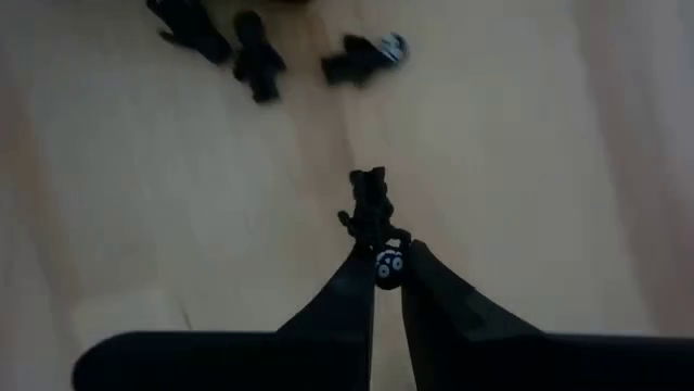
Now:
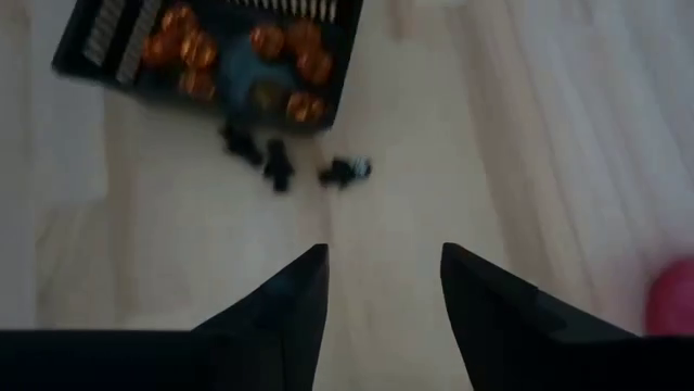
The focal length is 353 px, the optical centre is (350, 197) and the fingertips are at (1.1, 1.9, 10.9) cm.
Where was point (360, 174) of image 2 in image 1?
[392, 58]
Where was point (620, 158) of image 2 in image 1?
out of view
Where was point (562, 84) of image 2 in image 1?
out of view
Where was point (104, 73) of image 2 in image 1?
out of view
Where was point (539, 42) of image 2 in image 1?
out of view
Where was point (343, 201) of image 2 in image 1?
[362, 102]
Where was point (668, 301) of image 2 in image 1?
out of view
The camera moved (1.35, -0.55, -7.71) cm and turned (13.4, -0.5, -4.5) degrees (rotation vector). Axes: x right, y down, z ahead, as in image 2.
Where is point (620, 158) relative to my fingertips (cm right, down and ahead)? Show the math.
In image 1: out of view, so can't triangulate
Depth ≈ 24.5 cm
Right of the camera ≈ 19.0 cm
Down from the camera ≈ -2.8 cm
Offset = (right, down, depth) − fingertips = (19.0, -2.8, 24.5) − (1.1, 1.9, 10.9) = (17.9, -4.7, 13.6) cm
Between the fingers? no
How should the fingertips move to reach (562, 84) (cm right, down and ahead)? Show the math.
In image 1: out of view, so can't triangulate
Depth ≈ 25.5 cm
Right of the camera ≈ 15.4 cm
Down from the camera ≈ -8.3 cm
Offset = (right, down, depth) − fingertips = (15.4, -8.3, 25.5) − (1.1, 1.9, 10.9) = (14.3, -10.2, 14.6) cm
Between the fingers? no
